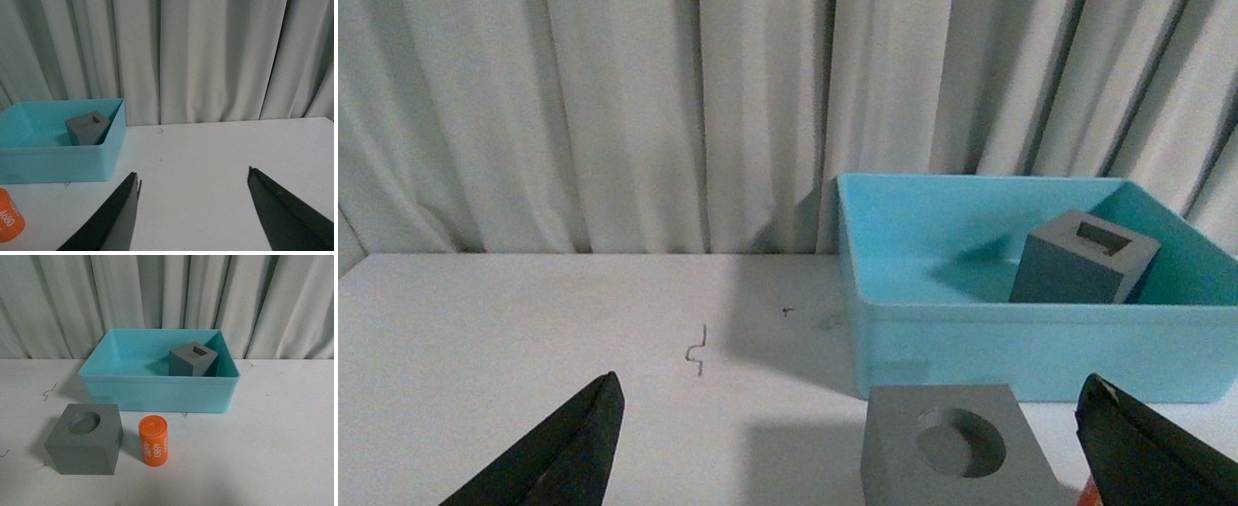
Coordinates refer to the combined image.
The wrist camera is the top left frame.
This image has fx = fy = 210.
(1) Left or right: where is the cylinder at (8,219) relative to the jaws?
Solution: Confirmed: left.
(2) How far ahead, along the approach direction, is the cylinder at (8,219) from the gripper fingers (cm)?
Solution: The cylinder at (8,219): 13.8 centimetres.
